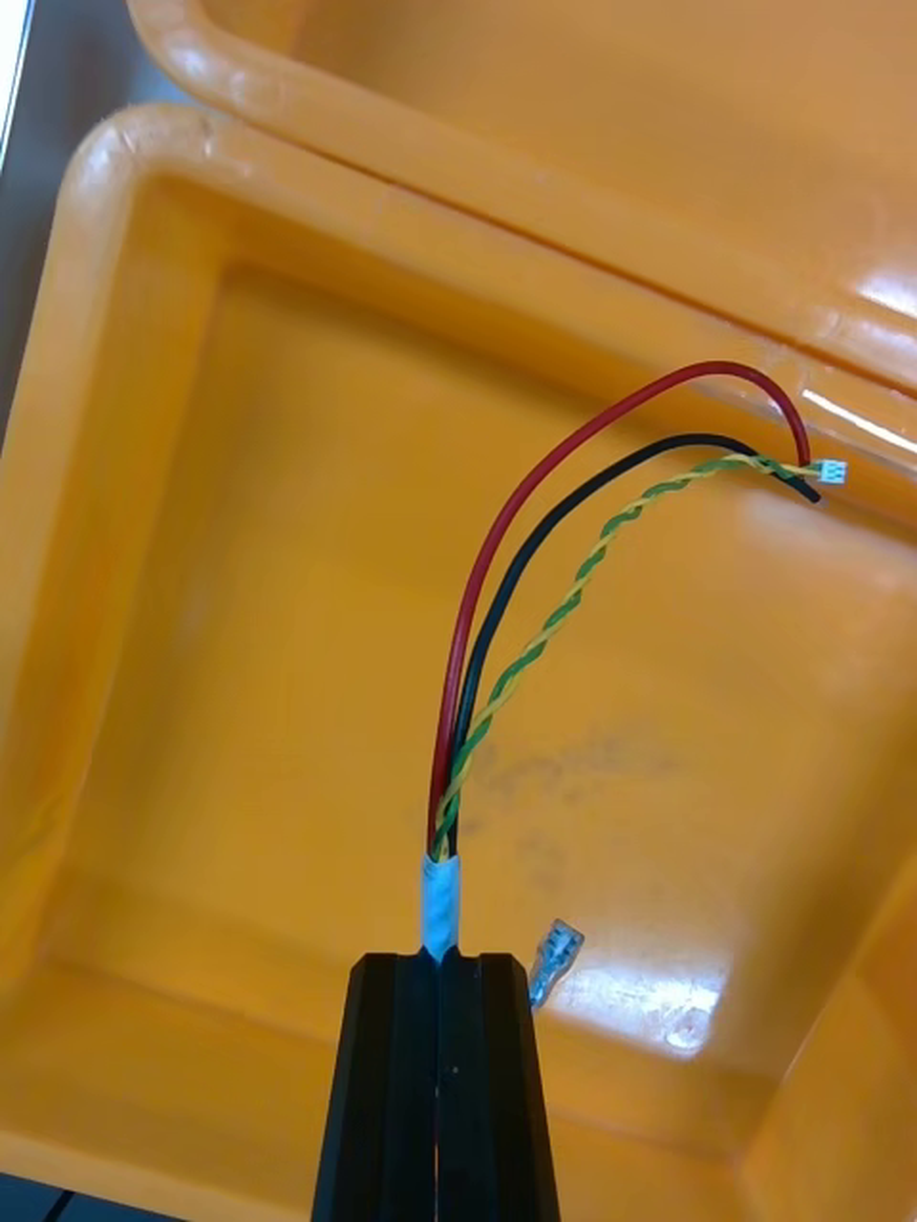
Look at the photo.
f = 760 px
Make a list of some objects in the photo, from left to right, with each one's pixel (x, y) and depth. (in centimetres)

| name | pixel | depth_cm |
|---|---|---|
| orange plastic tray | [276, 405] | 24.0 |
| clear plastic connector | [562, 944] | 28.5 |
| orange plastic tray | [753, 163] | 22.5 |

